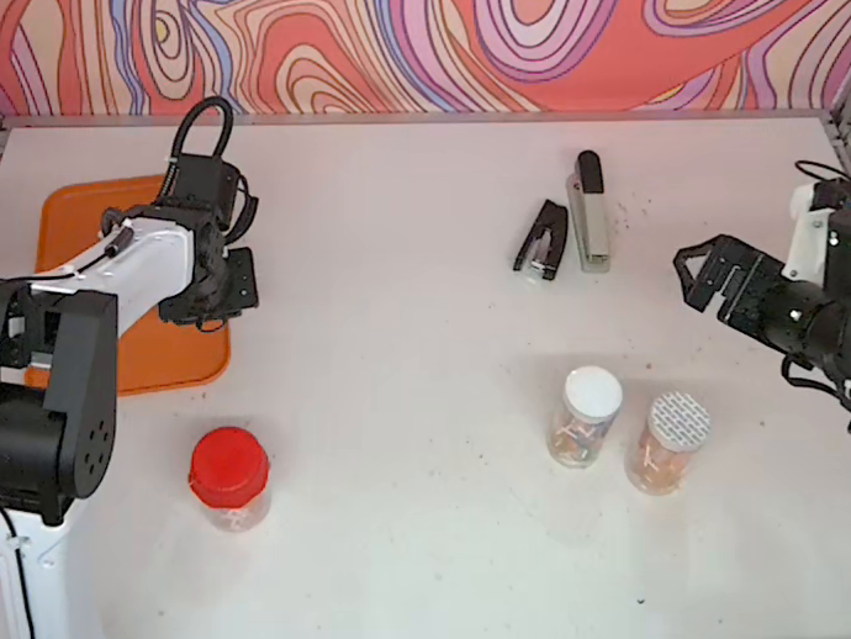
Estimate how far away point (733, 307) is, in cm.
72.5
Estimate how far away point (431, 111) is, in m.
1.262
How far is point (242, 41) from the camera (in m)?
1.173
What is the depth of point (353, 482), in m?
0.914
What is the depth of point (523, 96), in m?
1.247
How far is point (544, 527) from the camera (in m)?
0.881
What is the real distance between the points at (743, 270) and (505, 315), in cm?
37.5
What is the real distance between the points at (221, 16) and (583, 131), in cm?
50.0
